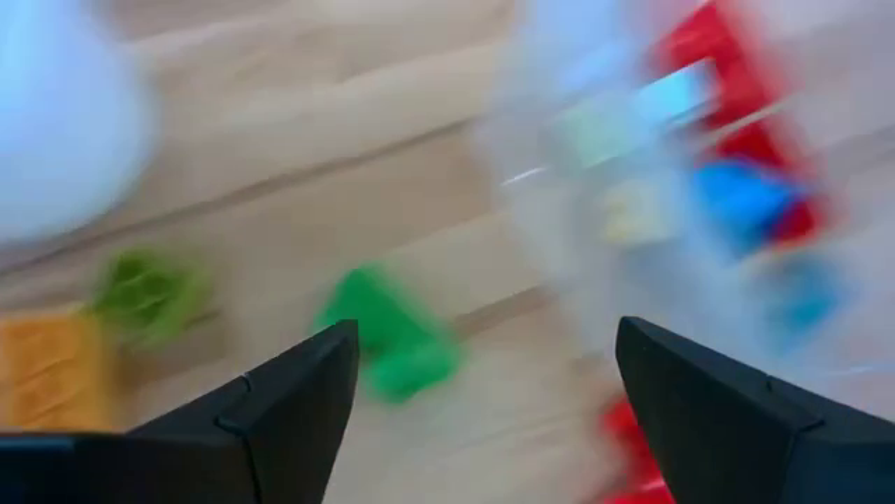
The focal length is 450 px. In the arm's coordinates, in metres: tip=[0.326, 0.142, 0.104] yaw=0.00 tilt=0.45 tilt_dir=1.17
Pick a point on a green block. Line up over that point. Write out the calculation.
Green block: at (409, 347)
Going straight down, the gripper lands at: (428, 309)
Gap right in the image ≈ -0.012 m
Gap up in the image ≈ -0.014 m
Image right, in the arm's axes = (cos(yaw), sin(yaw)) = (cos(0.00), sin(0.00)) = (1.000, 0.000)
Image up, in the arm's axes = (-sin(yaw), cos(yaw)) = (0.000, 1.000)
Move = gap right × image right + gap up × image up = -0.012 × (1.000, 0.000) + (-0.014) × (0.000, 1.000) = (-0.012, -0.014) m
Target = tip + move = (0.326, 0.142) + (-0.012, -0.014) = (0.314, 0.128) m
Distance to move = √((-0.012)² + (-0.014)²) = 0.018 m
Lined up before moving (within 0.02 m)? 0.018 < 0.02, so yes
